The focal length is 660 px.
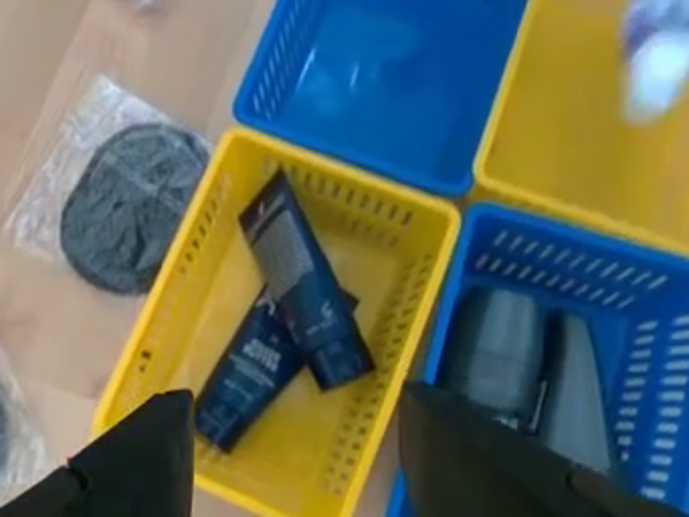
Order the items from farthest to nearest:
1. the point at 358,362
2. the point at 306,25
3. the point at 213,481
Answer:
1. the point at 306,25
2. the point at 358,362
3. the point at 213,481

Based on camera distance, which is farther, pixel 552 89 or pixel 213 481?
pixel 552 89

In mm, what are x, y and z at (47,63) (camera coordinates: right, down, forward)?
(-169, -112, 356)

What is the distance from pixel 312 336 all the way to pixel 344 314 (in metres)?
0.018

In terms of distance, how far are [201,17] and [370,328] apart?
0.202m

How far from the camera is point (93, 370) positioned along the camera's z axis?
315 mm

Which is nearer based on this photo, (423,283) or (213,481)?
(213,481)

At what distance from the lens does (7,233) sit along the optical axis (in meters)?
0.325

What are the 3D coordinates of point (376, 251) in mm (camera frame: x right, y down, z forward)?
(15, -3, 343)

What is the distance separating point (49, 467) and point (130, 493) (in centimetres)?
27.7

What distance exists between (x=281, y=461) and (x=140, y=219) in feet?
0.463

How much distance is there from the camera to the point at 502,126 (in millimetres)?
373

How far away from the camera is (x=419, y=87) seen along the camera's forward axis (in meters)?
0.374

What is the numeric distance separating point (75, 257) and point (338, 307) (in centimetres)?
13.8

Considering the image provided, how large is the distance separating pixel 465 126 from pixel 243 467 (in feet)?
0.674

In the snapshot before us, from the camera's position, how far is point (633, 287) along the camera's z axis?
0.320 metres

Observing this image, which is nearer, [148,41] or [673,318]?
[673,318]

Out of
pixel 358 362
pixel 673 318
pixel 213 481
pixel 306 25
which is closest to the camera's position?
pixel 213 481

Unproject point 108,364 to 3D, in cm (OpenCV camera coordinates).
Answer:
(-12.0, 5.4, 31.7)

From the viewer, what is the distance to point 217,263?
32.8 centimetres

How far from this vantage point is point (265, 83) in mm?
318

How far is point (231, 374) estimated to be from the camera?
297mm

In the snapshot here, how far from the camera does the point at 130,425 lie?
0.084 m
